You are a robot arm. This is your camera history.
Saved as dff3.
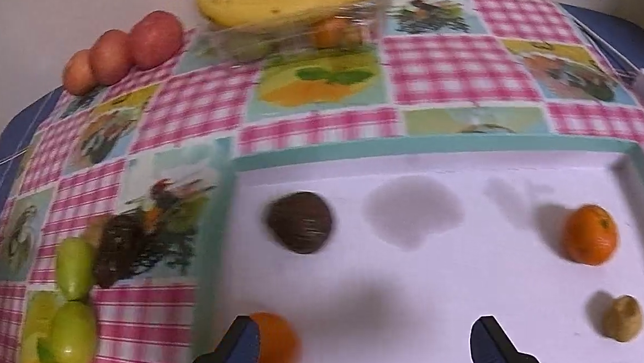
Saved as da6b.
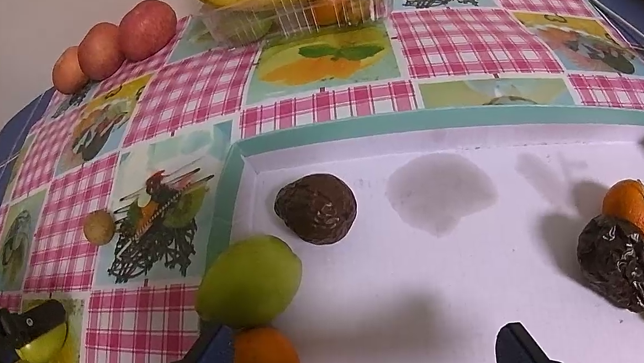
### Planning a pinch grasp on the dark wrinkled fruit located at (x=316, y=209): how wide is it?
3.5 centimeters

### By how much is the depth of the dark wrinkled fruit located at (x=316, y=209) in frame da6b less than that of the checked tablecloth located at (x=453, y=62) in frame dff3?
10.9 centimeters

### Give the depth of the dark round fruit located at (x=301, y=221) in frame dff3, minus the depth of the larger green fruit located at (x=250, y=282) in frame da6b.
4.2 centimeters

